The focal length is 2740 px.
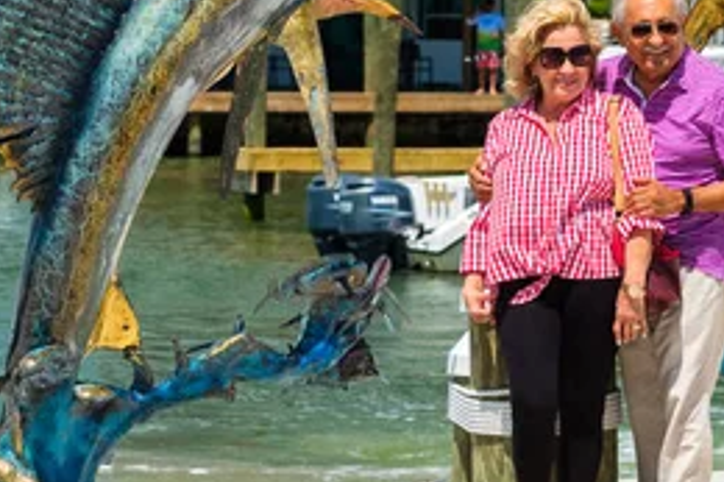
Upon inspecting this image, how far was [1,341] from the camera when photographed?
924 inches

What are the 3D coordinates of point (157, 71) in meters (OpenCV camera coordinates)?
(-0.58, -0.48, 7.77)

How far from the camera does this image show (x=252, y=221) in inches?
1361

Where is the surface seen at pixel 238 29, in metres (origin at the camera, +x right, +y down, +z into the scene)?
(-0.36, -0.61, 7.86)

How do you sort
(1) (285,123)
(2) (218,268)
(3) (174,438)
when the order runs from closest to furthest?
(3) (174,438)
(2) (218,268)
(1) (285,123)

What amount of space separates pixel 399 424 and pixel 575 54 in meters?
10.3

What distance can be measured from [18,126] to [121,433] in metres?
0.93

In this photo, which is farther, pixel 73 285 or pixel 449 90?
pixel 449 90

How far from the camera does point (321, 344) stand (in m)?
8.18

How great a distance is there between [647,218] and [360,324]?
99cm

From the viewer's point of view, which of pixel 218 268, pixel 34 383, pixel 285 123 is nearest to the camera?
pixel 34 383

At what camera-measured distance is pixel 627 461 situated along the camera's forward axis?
14.0 m

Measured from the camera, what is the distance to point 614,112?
783 centimetres

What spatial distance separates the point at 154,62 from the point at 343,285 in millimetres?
958

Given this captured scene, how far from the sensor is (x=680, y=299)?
7959 mm

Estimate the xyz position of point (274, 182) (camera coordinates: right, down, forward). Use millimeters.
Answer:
(-1110, -740, 34625)

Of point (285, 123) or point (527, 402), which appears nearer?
point (527, 402)

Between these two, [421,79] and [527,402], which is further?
[421,79]

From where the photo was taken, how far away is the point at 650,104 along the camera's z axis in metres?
8.05

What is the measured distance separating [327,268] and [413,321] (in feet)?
53.9

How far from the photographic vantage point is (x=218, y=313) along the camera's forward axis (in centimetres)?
2572

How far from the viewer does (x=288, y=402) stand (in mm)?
18631

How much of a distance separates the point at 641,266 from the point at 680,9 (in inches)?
30.6
